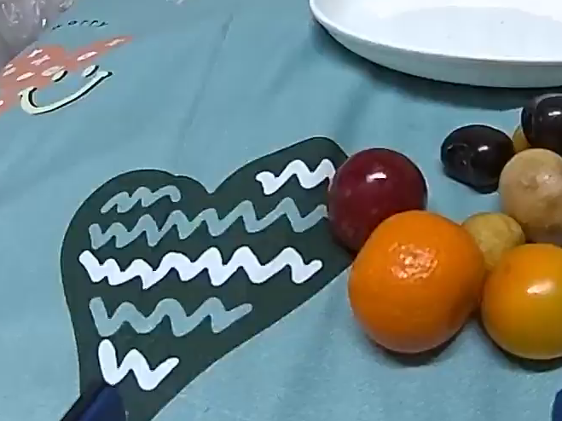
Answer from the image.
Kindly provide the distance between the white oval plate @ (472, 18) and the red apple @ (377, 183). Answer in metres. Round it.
0.25 metres
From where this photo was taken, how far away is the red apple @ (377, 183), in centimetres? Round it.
19 centimetres
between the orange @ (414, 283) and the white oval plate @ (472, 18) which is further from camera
The white oval plate
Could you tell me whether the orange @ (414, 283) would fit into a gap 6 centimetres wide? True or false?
True
